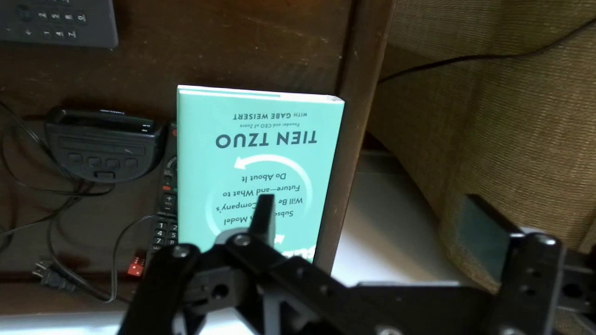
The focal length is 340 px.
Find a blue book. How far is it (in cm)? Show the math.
Position in the image: (257, 136)
Edges: (177, 168), (328, 178)
Span in pixels = sqrt((328 - 177)**2 + (178 - 168)**2) = 151 px
Actual span ~ 15.6 cm
Distance from the camera = focal length * actual span / span in pixels = 340 * 15.6 / 151 = 35.1 cm
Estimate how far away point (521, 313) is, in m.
0.074
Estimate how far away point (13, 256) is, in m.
0.383
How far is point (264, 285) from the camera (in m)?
0.095
